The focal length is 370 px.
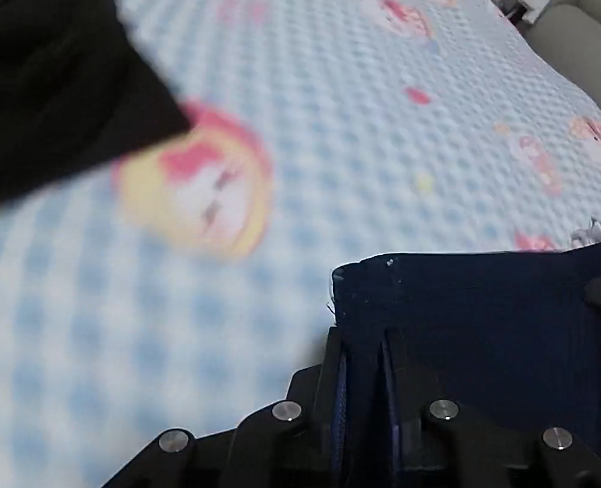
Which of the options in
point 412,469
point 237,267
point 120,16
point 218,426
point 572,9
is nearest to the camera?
point 412,469

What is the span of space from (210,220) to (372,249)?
118 millimetres

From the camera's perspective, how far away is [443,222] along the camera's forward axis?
0.321m

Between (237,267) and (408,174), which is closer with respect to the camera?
(237,267)

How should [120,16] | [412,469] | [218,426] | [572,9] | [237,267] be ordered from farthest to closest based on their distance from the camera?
1. [572,9]
2. [120,16]
3. [237,267]
4. [218,426]
5. [412,469]

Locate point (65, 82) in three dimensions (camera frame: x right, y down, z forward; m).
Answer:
(-0.154, -0.099, 0.185)

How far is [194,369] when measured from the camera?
0.585ft

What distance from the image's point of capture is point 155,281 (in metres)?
0.196

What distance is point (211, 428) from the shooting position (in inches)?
6.48

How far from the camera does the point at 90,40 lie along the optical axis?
0.637ft

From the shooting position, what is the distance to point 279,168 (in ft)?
0.910

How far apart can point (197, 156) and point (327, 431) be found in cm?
21.9

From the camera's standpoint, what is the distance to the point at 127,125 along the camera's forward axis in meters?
0.230

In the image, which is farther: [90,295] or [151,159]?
[151,159]

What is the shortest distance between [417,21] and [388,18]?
0.286 ft

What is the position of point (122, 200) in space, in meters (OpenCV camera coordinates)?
(-0.112, -0.026, 0.212)

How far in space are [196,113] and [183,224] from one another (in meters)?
0.102

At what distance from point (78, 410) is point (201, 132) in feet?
0.669

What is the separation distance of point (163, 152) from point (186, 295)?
10.5 cm

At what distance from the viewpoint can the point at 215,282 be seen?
0.687 ft

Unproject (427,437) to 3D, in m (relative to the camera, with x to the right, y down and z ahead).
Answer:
(0.026, 0.043, 0.070)

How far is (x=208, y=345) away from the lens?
0.188 metres

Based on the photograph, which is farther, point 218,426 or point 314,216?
point 314,216
